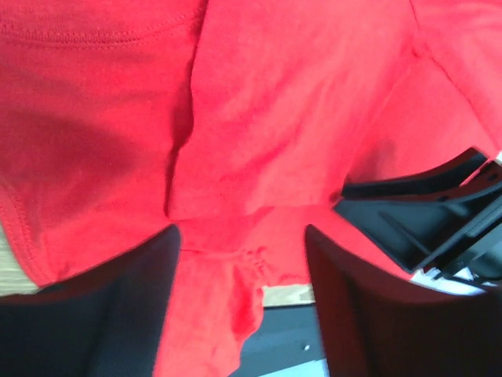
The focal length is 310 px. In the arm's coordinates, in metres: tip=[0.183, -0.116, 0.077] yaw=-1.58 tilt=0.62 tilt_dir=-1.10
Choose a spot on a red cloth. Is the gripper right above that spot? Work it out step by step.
Red cloth: pixel (218, 118)
Where the gripper would land: (188, 172)
Offset right in the picture ≈ 0.023 m
Offset up in the picture ≈ 0.032 m
Picture right, in the arm's axes = (cos(yaw), sin(yaw)) = (cos(-1.58), sin(-1.58)) = (-0.009, -1.000)
Picture up, in the arm's axes = (-sin(yaw), cos(yaw)) = (1.000, -0.009)
Move = offset right × picture right + offset up × picture up = 0.023 × (-0.009, -1.000) + 0.032 × (1.000, -0.009) = (0.032, -0.023) m
Goal = tip + move = (0.183, -0.116) + (0.032, -0.023) = (0.215, -0.139) m
Length of the move = √(0.032² + (-0.023)²) = 0.039 m
Lined up (within 0.02 m)? 0.039 ≥ 0.02, so no
